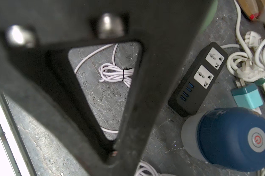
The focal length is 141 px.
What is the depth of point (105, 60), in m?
0.28
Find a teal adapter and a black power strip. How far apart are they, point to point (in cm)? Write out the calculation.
Teal adapter: pixel (246, 95), depth ~ 29.0 cm
Black power strip: pixel (198, 77), depth ~ 27.8 cm
Gap across the image ~ 11.0 cm
Depth gap = 29.0 - 27.8 = 1.2 cm
Total distance = sqrt(gap across the image**2 + depth gap**2) = sqrt(11.0**2 + 1.2**2) = 11.1 cm
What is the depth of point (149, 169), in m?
0.26
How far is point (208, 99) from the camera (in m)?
0.31
